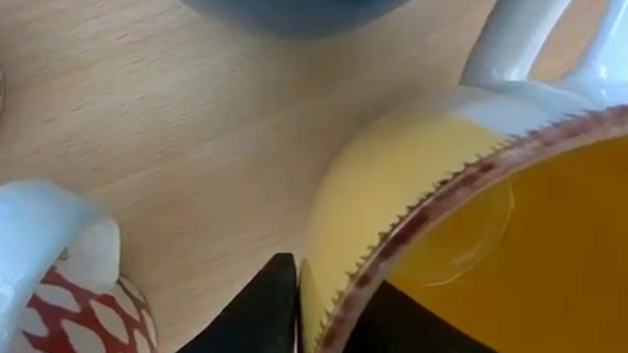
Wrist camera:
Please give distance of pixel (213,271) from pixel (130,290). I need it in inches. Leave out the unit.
1.2

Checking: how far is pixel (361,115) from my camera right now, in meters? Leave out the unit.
0.178

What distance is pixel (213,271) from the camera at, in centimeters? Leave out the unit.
17.9

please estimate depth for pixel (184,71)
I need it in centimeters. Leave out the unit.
16.9

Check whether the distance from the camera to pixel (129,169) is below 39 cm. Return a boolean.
True

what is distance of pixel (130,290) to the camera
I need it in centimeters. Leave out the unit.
16.0

